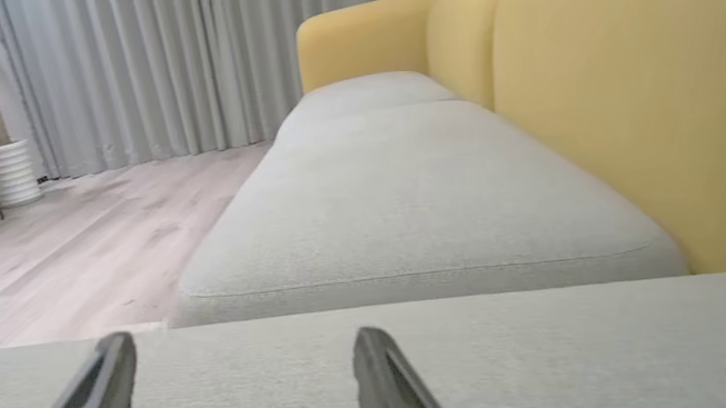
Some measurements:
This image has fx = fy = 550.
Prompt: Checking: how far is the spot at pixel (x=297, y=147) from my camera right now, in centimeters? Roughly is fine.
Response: approximately 122 cm

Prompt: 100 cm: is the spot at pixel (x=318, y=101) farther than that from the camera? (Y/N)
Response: Y

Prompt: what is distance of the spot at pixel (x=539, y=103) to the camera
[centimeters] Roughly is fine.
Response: approximately 117 cm

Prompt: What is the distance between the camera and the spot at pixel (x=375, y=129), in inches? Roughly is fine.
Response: approximately 49 in

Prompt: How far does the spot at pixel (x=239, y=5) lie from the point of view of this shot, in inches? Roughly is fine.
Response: approximately 141 in

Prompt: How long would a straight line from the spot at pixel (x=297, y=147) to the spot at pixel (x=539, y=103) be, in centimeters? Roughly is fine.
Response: approximately 47 cm

